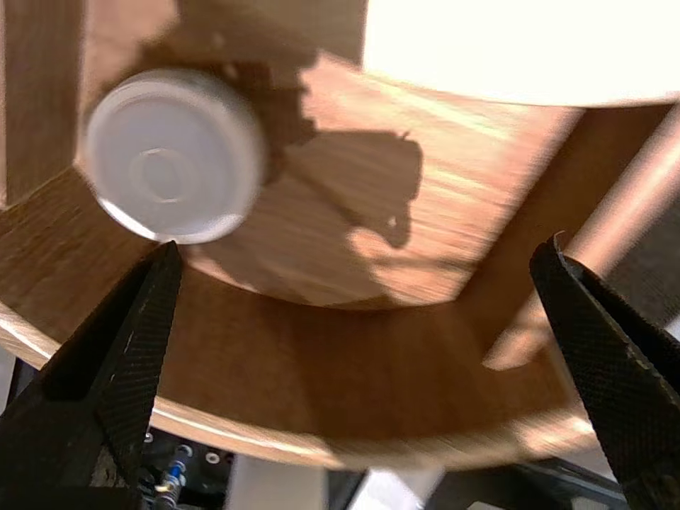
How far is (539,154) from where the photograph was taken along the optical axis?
0.248 meters

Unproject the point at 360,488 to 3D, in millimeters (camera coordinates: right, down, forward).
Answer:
(14, 177, 344)

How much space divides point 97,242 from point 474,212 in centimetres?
21.3

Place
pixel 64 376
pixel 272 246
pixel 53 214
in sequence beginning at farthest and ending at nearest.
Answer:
pixel 272 246 > pixel 53 214 > pixel 64 376

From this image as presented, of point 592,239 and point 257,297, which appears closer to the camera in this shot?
point 592,239

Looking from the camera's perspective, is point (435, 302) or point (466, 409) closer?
point (466, 409)

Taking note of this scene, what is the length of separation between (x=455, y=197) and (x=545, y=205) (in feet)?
0.153

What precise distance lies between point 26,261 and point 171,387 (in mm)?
90

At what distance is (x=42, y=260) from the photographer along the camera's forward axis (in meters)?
0.208

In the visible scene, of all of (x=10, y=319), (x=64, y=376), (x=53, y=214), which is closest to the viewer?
(x=64, y=376)

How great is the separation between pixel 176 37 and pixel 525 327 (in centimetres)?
22.6

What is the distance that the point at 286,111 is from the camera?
0.239m

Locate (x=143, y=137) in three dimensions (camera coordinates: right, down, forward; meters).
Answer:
(-0.087, -0.052, 0.195)

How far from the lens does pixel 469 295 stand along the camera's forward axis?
0.288 metres

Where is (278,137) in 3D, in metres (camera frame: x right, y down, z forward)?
(-0.034, -0.064, 0.246)

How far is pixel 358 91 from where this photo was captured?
23.3cm

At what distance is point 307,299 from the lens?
0.300 m

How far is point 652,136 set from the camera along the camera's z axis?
0.612ft

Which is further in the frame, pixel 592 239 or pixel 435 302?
pixel 435 302

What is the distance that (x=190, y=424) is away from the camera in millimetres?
209

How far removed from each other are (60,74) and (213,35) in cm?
7.8

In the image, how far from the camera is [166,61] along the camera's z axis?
0.227 m

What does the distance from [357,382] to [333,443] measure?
0.136 ft
